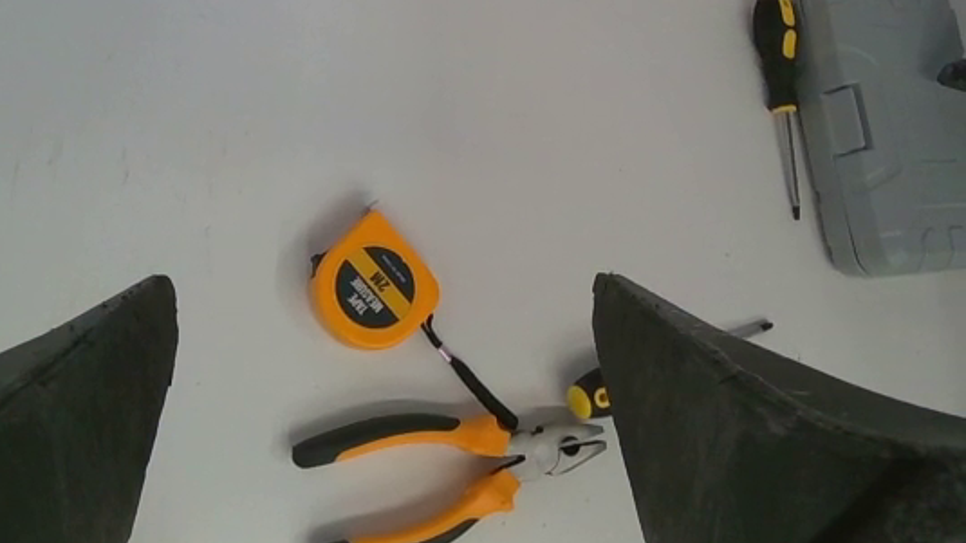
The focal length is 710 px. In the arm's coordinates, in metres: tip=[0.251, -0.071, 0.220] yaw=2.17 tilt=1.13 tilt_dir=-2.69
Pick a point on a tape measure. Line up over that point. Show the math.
Tape measure: at (374, 287)
Spot straight below the gripper: (264, 341)
Error right in the picture ≈ 0.051 m
Error up in the picture ≈ 0.025 m
Picture right, in the arm's axes = (cos(yaw), sin(yaw)) = (cos(2.17), sin(2.17)) = (-0.564, 0.826)
Picture up, in the arm's axes = (-sin(yaw), cos(yaw)) = (-0.826, -0.564)
Move = error right × picture right + error up × picture up = 0.051 × (-0.564, 0.826) + 0.025 × (-0.826, -0.564) = (-0.049, 0.028) m
New position = tip + move = (0.251, -0.071) + (-0.049, 0.028) = (0.202, -0.043) m
Distance to move = √((-0.049)² + 0.028²) = 0.056 m
Lined up before the move (within 0.02 m)? 0.056 ≥ 0.02, so no
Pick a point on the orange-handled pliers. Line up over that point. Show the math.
Orange-handled pliers: at (551, 450)
Spot straight below the gripper: (264, 341)
Error right in the picture ≈ 0.147 m
Error up in the picture ≈ -0.057 m
Picture right, in the arm's axes = (cos(yaw), sin(yaw)) = (cos(2.17), sin(2.17)) = (-0.564, 0.826)
Picture up, in the arm's axes = (-sin(yaw), cos(yaw)) = (-0.826, -0.564)
Move = error right × picture right + error up × picture up = 0.147 × (-0.564, 0.826) + (-0.057) × (-0.826, -0.564) = (-0.036, 0.154) m
New position = tip + move = (0.251, -0.071) + (-0.036, 0.154) = (0.215, 0.083) m
Distance to move = √((-0.036)² + 0.154²) = 0.158 m
Lined up before the move (within 0.02 m)? 0.158 ≥ 0.02, so no
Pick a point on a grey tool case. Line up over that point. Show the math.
Grey tool case: at (883, 128)
Spot straight below the gripper: (264, 341)
Error right in the picture ≈ 0.376 m
Error up in the picture ≈ 0.129 m
Picture right, in the arm's axes = (cos(yaw), sin(yaw)) = (cos(2.17), sin(2.17)) = (-0.564, 0.826)
Picture up, in the arm's axes = (-sin(yaw), cos(yaw)) = (-0.826, -0.564)
Move = error right × picture right + error up × picture up = 0.376 × (-0.564, 0.826) + 0.129 × (-0.826, -0.564) = (-0.319, 0.238) m
New position = tip + move = (0.251, -0.071) + (-0.319, 0.238) = (-0.068, 0.167) m
Distance to move = √((-0.319)² + 0.238²) = 0.398 m
Lined up before the move (within 0.02 m)? 0.398 ≥ 0.02, so no
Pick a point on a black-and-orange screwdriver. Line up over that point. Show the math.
Black-and-orange screwdriver: at (775, 20)
Spot straight below the gripper: (264, 341)
Error right in the picture ≈ 0.329 m
Error up in the picture ≈ 0.209 m
Picture right, in the arm's axes = (cos(yaw), sin(yaw)) = (cos(2.17), sin(2.17)) = (-0.564, 0.826)
Picture up, in the arm's axes = (-sin(yaw), cos(yaw)) = (-0.826, -0.564)
Move = error right × picture right + error up × picture up = 0.329 × (-0.564, 0.826) + 0.209 × (-0.826, -0.564) = (-0.358, 0.154) m
New position = tip + move = (0.251, -0.071) + (-0.358, 0.154) = (-0.107, 0.083) m
Distance to move = √((-0.358)² + 0.154²) = 0.390 m
Lined up before the move (within 0.02 m)? 0.390 ≥ 0.02, so no
